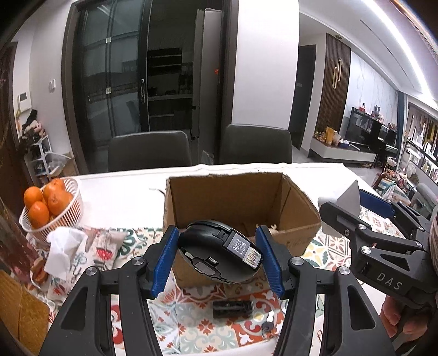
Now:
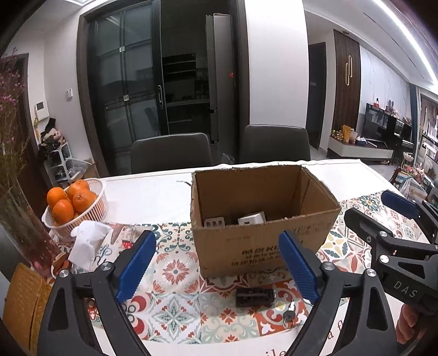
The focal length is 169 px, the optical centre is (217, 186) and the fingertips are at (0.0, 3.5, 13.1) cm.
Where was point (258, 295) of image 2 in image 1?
[235, 308]
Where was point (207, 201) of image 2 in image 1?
[182, 209]
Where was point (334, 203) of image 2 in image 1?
[316, 215]
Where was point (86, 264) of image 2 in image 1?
[62, 274]
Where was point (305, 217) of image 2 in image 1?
[285, 232]
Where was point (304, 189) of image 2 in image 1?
[284, 198]
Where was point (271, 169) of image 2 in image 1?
[251, 176]
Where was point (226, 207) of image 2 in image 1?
[201, 215]
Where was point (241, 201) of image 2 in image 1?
[218, 209]
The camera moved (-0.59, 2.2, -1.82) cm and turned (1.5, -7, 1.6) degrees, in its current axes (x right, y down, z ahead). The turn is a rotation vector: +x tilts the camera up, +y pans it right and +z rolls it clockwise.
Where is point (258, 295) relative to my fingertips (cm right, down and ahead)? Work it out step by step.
In image 1: (235, 308)
Lens distortion: too large to triangulate
Depth by eye: about 21.2 cm
Right of the camera: about 6.3 cm
Down from the camera: about 16.6 cm
Offset = (right, down, depth) - fingertips = (6.3, 16.6, 21.2) - (0.0, 3.5, 13.1) = (6.3, 13.1, 8.1) cm
If I closed now, would that point be between the fingertips? no
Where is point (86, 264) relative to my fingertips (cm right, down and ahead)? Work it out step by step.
In image 1: (62, 274)
Lens distortion: too large to triangulate
Depth by eye: about 20.9 cm
Right of the camera: about -23.5 cm
Down from the camera: about 14.1 cm
Offset = (right, down, depth) - fingertips = (-23.5, 14.1, 20.9) - (0.0, 3.5, 13.1) = (-23.5, 10.6, 7.8) cm
If I closed now, would that point be between the fingertips? no
